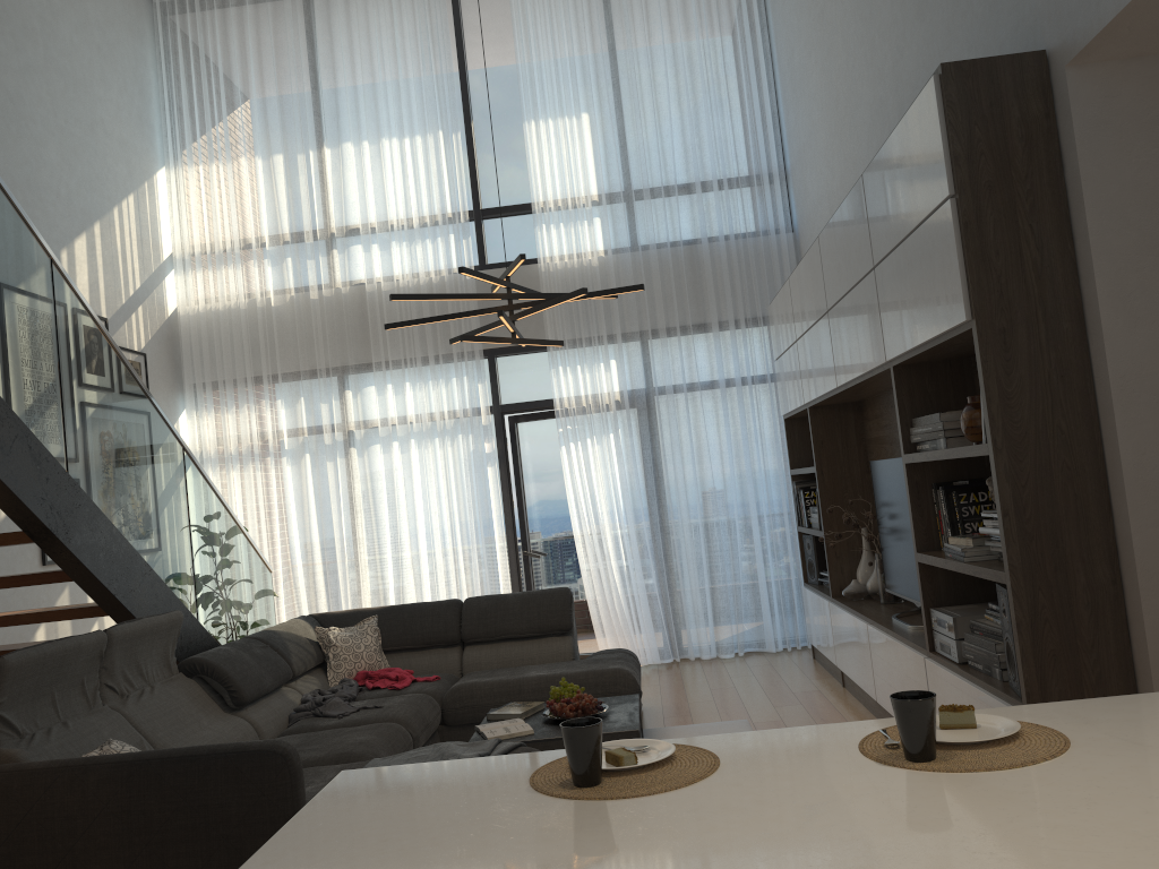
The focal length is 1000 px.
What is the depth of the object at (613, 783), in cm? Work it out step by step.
Endpoints: (530, 785), (719, 763)
Actual span: about 30.2 cm
Span in pixels = sqrt((719 - 530)^2 + (785 - 763)^2) = 190 px
Distance = focal length * actual span / span in pixels = 1000 * 30.2 / 190 = 158.9 cm
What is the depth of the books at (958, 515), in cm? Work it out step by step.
Endpoints: (946, 482), (946, 543)
Actual span: about 24.1 cm
Span in pixels = 543 - 482 = 61 px
Distance = focal length * actual span / span in pixels = 1000 * 24.1 / 61 = 395.1 cm
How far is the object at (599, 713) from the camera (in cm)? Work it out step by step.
Endpoints: (543, 715), (609, 708)
Actual span: about 28.9 cm
Span in pixels = sqrt((609 - 543)^2 + (715 - 708)^2) = 66 px
Distance = focal length * actual span / span in pixels = 1000 * 28.9 / 66 = 437.9 cm
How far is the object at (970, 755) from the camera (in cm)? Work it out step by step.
Endpoints: (866, 757), (1070, 742)
Actual span: about 31.3 cm
Span in pixels = sqrt((1070 - 866)^2 + (757 - 742)^2) = 205 px
Distance = focal length * actual span / span in pixels = 1000 * 31.3 / 205 = 152.7 cm
